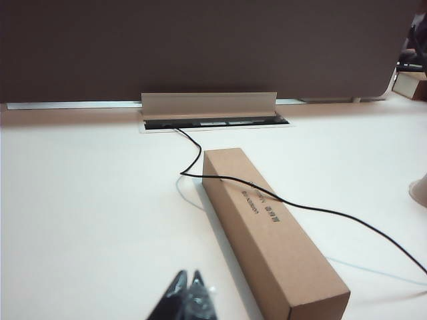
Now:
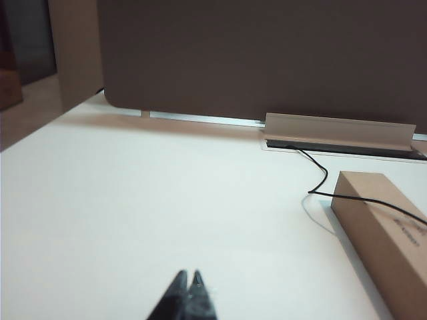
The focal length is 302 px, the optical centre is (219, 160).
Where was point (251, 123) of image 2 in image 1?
[129, 103]
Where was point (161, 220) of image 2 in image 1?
[25, 232]
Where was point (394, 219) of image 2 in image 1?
[242, 191]
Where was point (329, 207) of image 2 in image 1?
[200, 184]
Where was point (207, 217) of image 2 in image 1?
[78, 218]
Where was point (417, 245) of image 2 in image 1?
[257, 211]
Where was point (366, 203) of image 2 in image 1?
[222, 180]
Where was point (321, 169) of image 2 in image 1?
[196, 146]
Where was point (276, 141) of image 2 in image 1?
[154, 121]
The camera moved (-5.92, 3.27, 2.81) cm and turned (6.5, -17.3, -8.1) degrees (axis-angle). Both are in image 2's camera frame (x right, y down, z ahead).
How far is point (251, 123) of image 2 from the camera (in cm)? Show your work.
In image 1: (129, 103)
Lens distortion: small
Without the rotation = (129, 103) rotated by (-6.5, 17.3, 8.1) degrees = (229, 134)
Parallax in x = 229 - 251 = -22 px
Pixels from centre = 229 - 219 = 10 px
Depth = (focal length * move right - pixels from centre * move ahead) / parallax = (302 * (-5.92) - 10 * 2.81) / (-22) = (-1787.84 - 28.1) / (-22) = -1815.94 / (-22) = 82.5 cm
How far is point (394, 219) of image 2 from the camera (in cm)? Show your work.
In image 1: (242, 191)
Lens distortion: small
Without the rotation = (242, 191) rotated by (-6.5, 17.3, 8.1) degrees = (332, 240)
Parallax in x = 332 - 394 = -62 px
Pixels from centre = 332 - 219 = 113 px
Depth = (focal length * move right - pixels from centre * move ahead) / parallax = (302 * (-5.92) - 113 * 2.81) / (-62) = (-1787.84 - 317.53) / (-62) = -2105.37 / (-62) = 34.0 cm
